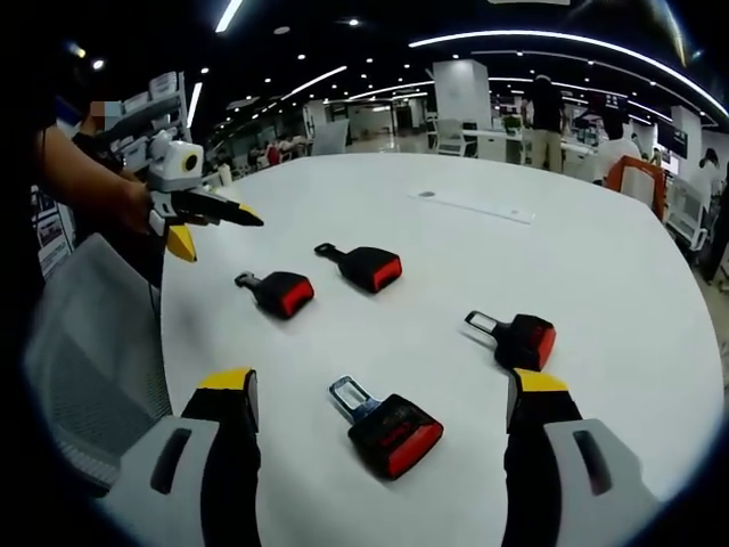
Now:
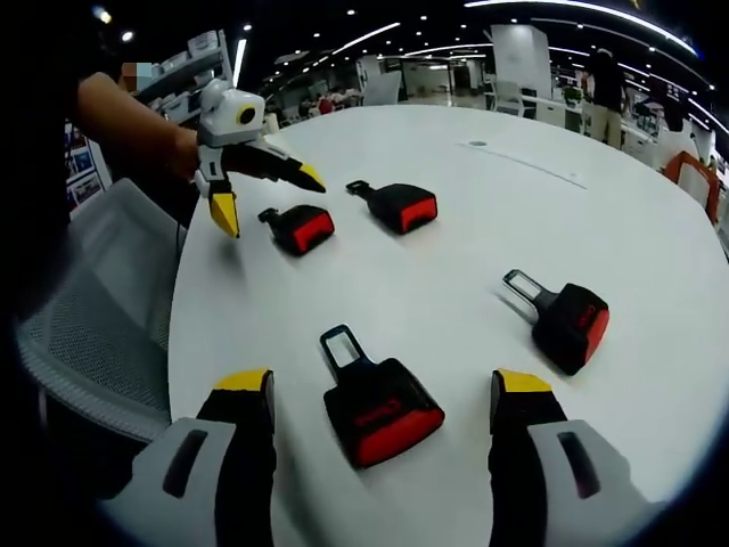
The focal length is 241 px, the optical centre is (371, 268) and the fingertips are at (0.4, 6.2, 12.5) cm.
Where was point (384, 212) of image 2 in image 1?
[355, 274]
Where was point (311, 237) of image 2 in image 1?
[295, 302]
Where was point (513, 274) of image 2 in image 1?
[472, 314]
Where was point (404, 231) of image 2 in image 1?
[377, 290]
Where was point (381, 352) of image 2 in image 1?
[380, 393]
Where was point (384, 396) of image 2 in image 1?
[396, 422]
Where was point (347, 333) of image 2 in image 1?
[351, 382]
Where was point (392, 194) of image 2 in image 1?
[361, 257]
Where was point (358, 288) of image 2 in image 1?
[347, 344]
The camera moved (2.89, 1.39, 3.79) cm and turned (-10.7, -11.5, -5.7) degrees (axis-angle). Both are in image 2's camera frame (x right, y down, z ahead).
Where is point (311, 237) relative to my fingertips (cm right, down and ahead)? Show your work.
Same point in image 1: (295, 302)
Lens distortion: small
With the camera's turn undone = (295, 302) rotated by (10.7, 11.5, 5.7) degrees = (345, 251)
Parallax in x = 345 − 311 = 34 px
Pixels from centre = 345 − 371 = -26 px
Depth = (focal length × move right − pixels from centre × move ahead) / parallax = (241 × 2.89 − (-26) × 3.79) / 34 = (696.49 − (-98.54)) / 34 = 795.03 / 34 = 23.4 cm
Right of the camera ≈ -6.0 cm
Down from the camera ≈ -3.1 cm
From the fingertips = (right, down, depth) − fingertips = (-6.0, -3.1, 23.4) − (0.4, 6.2, 12.5) = (-6.4, -9.3, 10.9) cm
Is that point where the fingertips would close? no
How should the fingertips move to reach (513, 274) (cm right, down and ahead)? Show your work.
Same point in image 1: (472, 314)
Lens distortion: too large to triangulate
Depth by eye ≈ 17.2 cm
Right of the camera ≈ 11.5 cm
Down from the camera ≈ 0.5 cm
From the fingertips = (right, down, depth) − fingertips = (11.5, 0.5, 17.2) − (0.4, 6.2, 12.5) = (11.1, -5.7, 4.7) cm
Is that point where the fingertips would close? no
